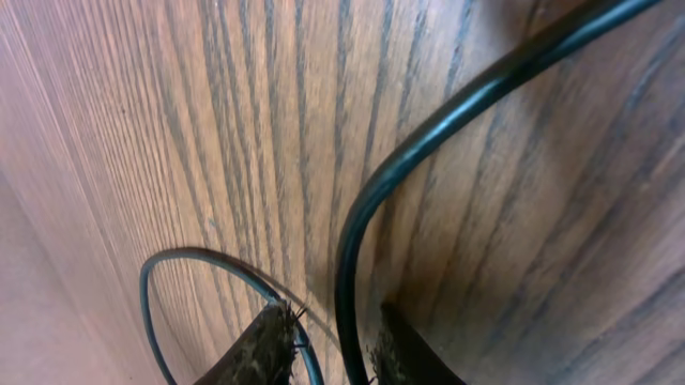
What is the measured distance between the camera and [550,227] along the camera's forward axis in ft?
0.206

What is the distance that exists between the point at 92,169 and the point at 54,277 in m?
0.277

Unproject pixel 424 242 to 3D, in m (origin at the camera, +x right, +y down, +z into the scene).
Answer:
(0.020, 0.012, 0.080)

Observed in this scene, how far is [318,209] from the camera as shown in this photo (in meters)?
0.094

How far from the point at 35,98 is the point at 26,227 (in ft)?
0.701

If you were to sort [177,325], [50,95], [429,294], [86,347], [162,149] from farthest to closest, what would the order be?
[86,347]
[177,325]
[50,95]
[162,149]
[429,294]

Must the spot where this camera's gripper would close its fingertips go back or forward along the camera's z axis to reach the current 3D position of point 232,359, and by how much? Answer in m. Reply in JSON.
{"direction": "back", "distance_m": 0.034}

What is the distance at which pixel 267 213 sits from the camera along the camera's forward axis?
4.26 inches

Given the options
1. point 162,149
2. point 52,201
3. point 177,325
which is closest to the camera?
point 162,149

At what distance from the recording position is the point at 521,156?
60mm

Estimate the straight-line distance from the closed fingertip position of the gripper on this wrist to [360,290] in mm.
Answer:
10

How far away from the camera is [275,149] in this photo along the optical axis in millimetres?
93

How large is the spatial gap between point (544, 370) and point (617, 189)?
0.046m

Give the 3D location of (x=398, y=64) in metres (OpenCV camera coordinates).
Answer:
(0.011, -0.024, 0.065)

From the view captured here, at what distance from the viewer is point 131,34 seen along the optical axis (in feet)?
0.349

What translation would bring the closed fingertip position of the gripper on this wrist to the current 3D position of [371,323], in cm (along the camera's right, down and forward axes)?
(1.0, 0.5, 0.9)

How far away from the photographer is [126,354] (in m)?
0.337

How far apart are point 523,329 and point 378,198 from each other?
43 millimetres

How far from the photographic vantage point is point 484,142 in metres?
0.063

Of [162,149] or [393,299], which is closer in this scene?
[393,299]

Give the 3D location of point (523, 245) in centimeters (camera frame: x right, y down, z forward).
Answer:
(3.6, 1.1, 6.7)

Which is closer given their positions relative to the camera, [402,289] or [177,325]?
[402,289]

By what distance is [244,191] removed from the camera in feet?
0.359

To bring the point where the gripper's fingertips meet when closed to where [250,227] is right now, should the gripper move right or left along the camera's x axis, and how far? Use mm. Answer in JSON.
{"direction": "left", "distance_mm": 29}

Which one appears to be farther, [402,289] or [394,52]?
[402,289]

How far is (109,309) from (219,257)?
8.86 inches

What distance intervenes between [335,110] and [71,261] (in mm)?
326
